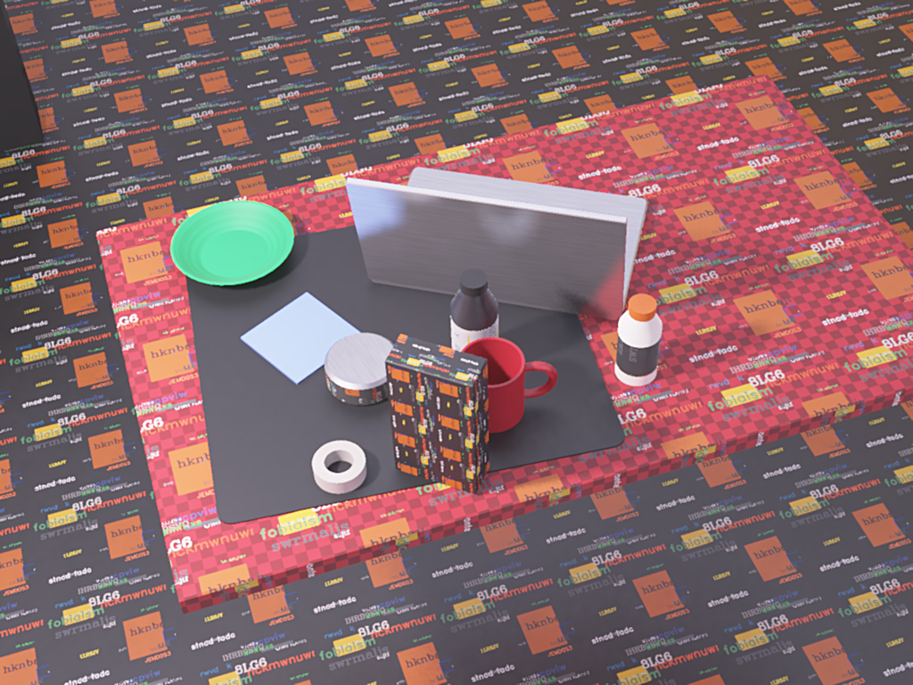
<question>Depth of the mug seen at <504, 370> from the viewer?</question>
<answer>The depth is 5.0 feet.</answer>
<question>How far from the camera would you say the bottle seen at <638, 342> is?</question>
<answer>About 4.9 feet from the camera.</answer>
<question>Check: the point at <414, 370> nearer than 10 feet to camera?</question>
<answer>Yes</answer>
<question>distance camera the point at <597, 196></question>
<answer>It's about 5.7 feet away.</answer>
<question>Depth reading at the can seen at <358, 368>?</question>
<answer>That's 5.0 feet.</answer>
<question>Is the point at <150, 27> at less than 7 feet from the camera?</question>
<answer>No</answer>
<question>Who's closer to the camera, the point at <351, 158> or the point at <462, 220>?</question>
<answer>The point at <462, 220> sits closer.</answer>
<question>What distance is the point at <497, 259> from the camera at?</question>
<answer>Estimated at 5.1 feet.</answer>
